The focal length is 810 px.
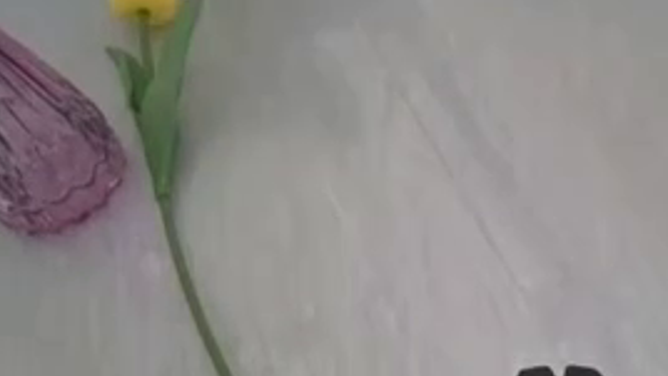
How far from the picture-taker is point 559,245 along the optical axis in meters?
0.35

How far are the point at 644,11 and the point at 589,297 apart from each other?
184mm

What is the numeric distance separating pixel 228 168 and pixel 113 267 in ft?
0.24

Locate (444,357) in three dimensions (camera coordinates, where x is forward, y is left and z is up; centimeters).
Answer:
(33.3, -4.7, -7.1)

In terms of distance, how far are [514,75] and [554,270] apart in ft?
0.40

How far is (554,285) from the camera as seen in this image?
342 millimetres

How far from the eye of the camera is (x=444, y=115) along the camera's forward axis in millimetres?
414

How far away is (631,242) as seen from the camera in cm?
34.7

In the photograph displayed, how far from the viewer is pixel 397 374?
13.13 inches

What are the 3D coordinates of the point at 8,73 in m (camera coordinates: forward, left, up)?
(0.381, 0.135, 0.047)

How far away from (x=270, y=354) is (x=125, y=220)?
11.0 cm

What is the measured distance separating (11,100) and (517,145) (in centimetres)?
22.7

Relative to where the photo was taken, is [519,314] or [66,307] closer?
[519,314]

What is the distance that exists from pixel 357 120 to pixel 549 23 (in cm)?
12.0

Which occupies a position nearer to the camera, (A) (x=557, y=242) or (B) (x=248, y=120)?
(A) (x=557, y=242)

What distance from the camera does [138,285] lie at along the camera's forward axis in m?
0.39

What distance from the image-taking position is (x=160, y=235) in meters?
0.41

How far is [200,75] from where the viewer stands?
0.47 metres

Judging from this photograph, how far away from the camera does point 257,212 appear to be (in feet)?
1.32

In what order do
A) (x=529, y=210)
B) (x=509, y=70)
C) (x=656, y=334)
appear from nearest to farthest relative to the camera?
(x=656, y=334), (x=529, y=210), (x=509, y=70)

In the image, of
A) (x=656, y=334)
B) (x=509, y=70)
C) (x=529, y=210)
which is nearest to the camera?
(x=656, y=334)

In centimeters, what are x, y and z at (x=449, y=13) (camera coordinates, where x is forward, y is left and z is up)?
(45.9, -6.6, 9.7)
